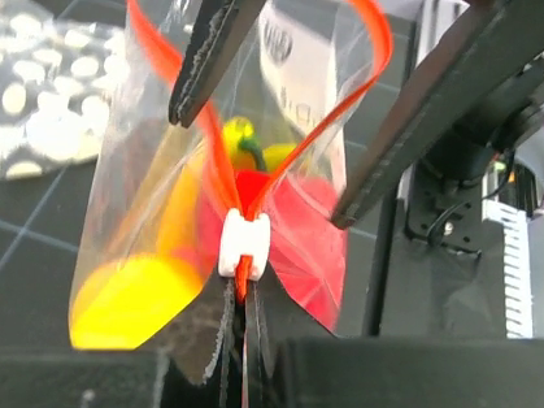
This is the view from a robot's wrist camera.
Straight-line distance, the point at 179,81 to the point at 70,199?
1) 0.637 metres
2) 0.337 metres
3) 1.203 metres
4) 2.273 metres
2)
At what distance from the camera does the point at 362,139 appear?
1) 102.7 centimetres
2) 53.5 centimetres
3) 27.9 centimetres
2)
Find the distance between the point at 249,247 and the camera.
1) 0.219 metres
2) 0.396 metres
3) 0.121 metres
3)
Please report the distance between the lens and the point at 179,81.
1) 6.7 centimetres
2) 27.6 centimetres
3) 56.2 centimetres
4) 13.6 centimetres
4)
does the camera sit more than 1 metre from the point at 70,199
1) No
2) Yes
1)
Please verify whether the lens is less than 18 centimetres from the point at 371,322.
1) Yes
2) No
2)
